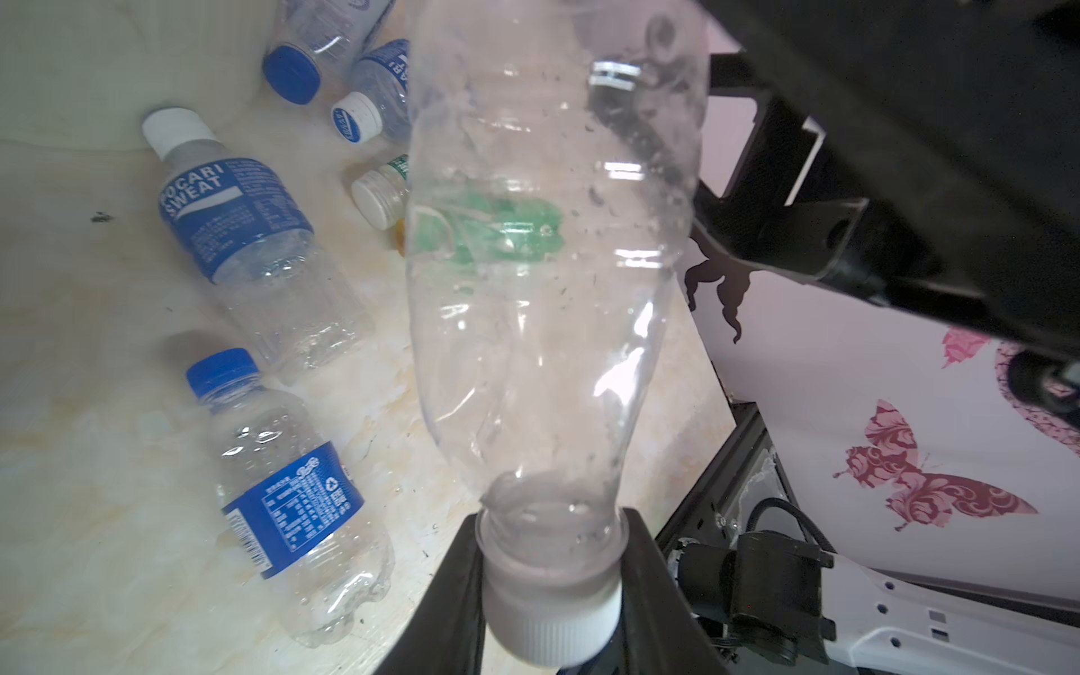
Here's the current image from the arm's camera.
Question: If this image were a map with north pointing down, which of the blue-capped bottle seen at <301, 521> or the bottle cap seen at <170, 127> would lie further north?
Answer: The blue-capped bottle

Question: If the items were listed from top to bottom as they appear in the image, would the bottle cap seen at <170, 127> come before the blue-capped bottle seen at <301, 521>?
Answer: Yes

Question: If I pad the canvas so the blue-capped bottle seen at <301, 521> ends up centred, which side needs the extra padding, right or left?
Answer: Left

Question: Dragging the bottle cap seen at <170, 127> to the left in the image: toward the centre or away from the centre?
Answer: Away from the centre

